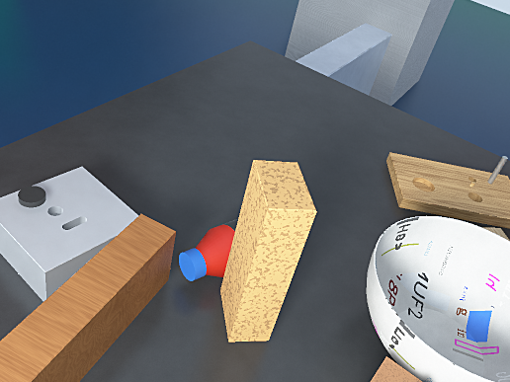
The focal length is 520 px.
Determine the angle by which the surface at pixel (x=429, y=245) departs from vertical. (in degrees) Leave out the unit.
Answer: 19
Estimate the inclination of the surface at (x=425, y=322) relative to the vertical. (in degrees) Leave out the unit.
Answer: 90
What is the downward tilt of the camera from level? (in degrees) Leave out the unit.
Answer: 38
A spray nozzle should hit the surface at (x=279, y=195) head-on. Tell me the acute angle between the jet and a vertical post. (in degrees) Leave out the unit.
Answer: 0
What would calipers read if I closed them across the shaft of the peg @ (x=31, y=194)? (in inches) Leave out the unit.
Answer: 1
